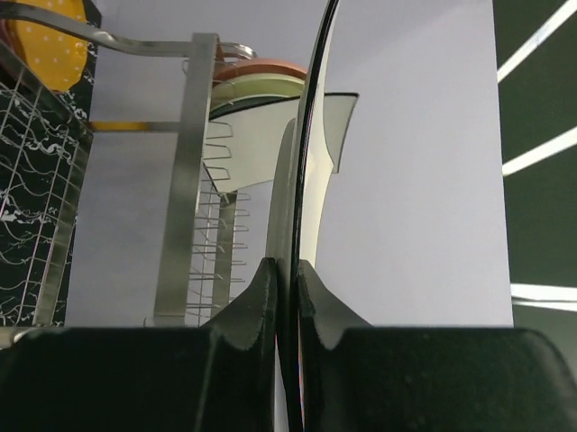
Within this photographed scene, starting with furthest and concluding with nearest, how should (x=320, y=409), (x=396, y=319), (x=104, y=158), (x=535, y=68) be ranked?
(x=535, y=68) → (x=104, y=158) → (x=396, y=319) → (x=320, y=409)

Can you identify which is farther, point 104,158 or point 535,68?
point 535,68

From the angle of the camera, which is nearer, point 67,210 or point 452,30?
point 67,210

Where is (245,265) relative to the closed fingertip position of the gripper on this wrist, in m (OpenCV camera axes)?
(-0.094, 0.076, 0.583)

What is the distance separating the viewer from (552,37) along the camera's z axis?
1923mm

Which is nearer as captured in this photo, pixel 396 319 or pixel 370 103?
pixel 396 319

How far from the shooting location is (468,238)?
2.450ft

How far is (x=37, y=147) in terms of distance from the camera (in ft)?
2.08

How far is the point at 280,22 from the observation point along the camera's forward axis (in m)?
0.83

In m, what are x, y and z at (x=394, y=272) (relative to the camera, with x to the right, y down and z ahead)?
(0.213, 0.109, 0.735)

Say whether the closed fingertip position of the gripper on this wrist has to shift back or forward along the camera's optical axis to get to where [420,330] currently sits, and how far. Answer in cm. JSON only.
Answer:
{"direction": "back", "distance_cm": 11.6}

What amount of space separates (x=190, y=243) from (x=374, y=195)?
50.5 centimetres

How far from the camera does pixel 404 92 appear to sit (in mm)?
801

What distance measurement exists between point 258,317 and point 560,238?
2.06 m

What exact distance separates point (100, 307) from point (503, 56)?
2.28 m

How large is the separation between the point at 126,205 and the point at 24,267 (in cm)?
22.0

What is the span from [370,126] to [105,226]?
0.62 m

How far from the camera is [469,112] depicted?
793 millimetres

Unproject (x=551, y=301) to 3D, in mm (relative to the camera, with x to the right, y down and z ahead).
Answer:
(1214, 385, 1634)

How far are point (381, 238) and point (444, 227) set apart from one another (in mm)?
137

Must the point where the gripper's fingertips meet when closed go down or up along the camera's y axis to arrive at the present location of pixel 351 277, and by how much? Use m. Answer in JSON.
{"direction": "down", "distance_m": 0.101}

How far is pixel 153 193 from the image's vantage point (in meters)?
0.77

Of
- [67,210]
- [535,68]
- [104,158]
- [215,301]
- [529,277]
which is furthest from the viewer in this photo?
[535,68]

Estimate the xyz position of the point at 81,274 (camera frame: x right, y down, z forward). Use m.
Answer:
(-0.445, 0.115, 0.740)

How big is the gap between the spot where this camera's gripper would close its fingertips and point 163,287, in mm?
224

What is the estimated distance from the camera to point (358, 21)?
83.0 cm

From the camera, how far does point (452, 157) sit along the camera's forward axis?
776mm
